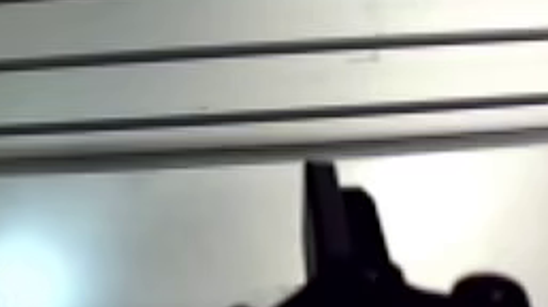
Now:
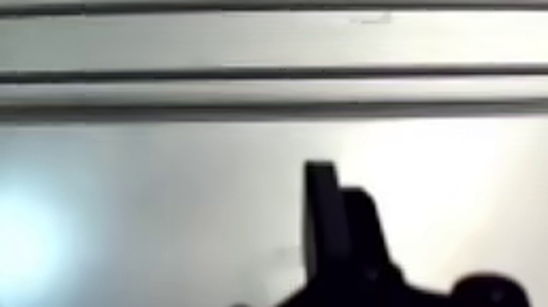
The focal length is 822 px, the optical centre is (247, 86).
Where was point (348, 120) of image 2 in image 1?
[346, 158]
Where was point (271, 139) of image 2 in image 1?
[271, 180]
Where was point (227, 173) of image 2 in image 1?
[226, 215]
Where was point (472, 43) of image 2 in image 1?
[463, 77]
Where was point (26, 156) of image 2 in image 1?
[29, 206]
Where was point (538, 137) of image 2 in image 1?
[533, 166]
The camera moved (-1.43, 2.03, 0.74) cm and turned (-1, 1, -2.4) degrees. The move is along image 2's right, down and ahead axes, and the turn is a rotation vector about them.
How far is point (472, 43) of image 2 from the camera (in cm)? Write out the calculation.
Match in image 1: (463, 77)
Lens distortion: too large to triangulate
Depth by eye ~ 55.9 cm
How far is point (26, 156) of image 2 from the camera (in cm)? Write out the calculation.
Match in image 1: (29, 206)
Lens distortion: too large to triangulate
Depth by eye ~ 58.1 cm
